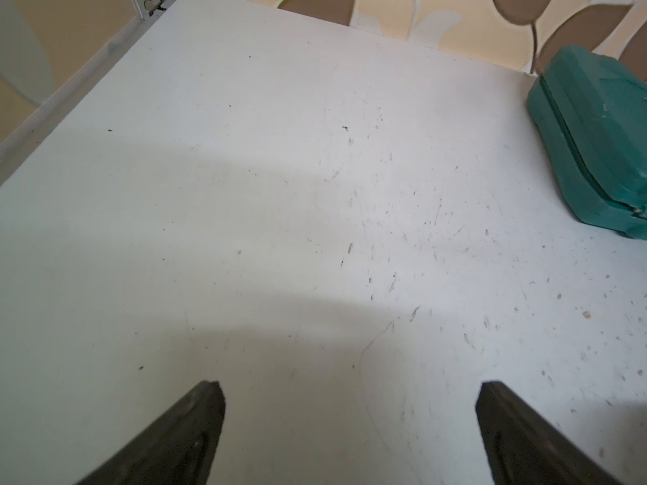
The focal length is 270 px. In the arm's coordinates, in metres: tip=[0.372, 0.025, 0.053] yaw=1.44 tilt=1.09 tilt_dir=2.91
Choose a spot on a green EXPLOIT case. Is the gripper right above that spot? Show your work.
Green EXPLOIT case: pixel (637, 167)
Where the gripper would land: (334, 407)
Gap right in the image: about 0.199 m
Gap up in the image: about 0.134 m
Image right, in the arm's axes = (cos(yaw), sin(yaw)) = (cos(1.44), sin(1.44)) = (0.130, 0.991)
Image up, in the arm's axes = (-sin(yaw), cos(yaw)) = (-0.991, 0.130)
Move = gap right * image right + gap up * image up = 0.199 * (0.130, 0.991) + 0.134 * (-0.991, 0.130) = (-0.107, 0.215) m
New position = tip + move = (0.372, 0.025) + (-0.107, 0.215) = (0.265, 0.240) m
Length of the move = sqrt((-0.107)^2 + 0.215^2) = 0.240 m
Lined up (within 0.02 m)? 0.240 >= 0.02, so no
